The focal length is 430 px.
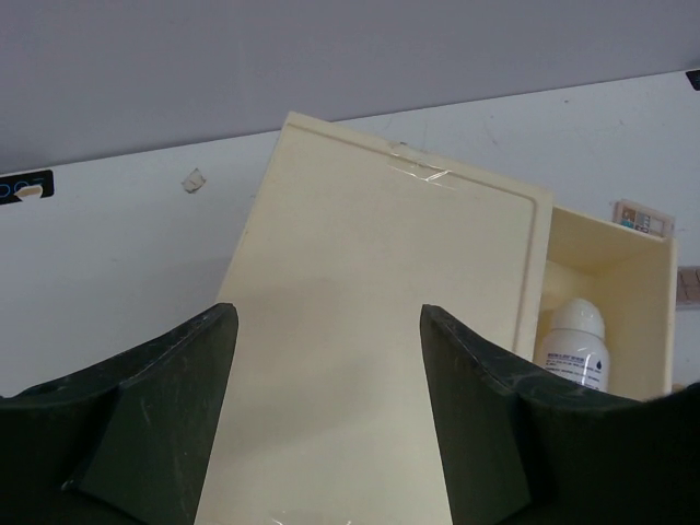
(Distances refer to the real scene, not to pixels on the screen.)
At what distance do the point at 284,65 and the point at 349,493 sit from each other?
39.6cm

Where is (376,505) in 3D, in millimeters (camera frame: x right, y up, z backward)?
(16, -112, -200)

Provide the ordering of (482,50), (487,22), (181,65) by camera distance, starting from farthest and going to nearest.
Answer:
(482,50), (487,22), (181,65)

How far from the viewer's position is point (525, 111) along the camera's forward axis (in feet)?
1.89

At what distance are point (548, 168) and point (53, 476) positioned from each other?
0.60 m

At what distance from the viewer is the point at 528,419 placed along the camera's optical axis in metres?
0.06

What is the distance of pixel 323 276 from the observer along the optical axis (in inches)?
9.07

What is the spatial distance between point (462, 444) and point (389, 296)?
0.14 meters

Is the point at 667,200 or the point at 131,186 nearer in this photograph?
the point at 131,186

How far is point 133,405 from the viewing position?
7.9cm

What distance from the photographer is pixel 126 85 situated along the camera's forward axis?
407mm

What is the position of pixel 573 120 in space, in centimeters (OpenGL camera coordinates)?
(31.5, 19.8, -57.8)

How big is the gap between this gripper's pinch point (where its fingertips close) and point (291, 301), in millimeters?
78

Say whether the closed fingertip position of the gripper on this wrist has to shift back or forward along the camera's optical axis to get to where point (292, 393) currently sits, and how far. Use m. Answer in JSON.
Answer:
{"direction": "forward", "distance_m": 0.062}

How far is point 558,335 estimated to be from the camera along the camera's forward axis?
10.83 inches

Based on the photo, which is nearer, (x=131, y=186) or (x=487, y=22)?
(x=487, y=22)

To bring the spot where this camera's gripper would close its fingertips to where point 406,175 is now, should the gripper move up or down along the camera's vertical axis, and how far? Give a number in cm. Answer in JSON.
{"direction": "up", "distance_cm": 7.0}

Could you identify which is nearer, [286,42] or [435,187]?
[435,187]

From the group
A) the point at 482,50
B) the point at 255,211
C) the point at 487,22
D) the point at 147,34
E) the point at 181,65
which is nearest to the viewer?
the point at 255,211

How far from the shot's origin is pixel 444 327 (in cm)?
11.7

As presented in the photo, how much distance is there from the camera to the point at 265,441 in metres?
0.20

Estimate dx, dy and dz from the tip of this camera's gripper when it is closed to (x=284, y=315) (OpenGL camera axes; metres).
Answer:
(-0.024, -0.008, -0.073)

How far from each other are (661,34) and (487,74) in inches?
9.13

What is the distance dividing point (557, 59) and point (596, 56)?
6.0 cm

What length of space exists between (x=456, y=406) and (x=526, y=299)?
6.18 inches

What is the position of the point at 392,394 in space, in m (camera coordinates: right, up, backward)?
(0.025, -0.064, -0.216)

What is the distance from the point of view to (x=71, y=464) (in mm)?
62
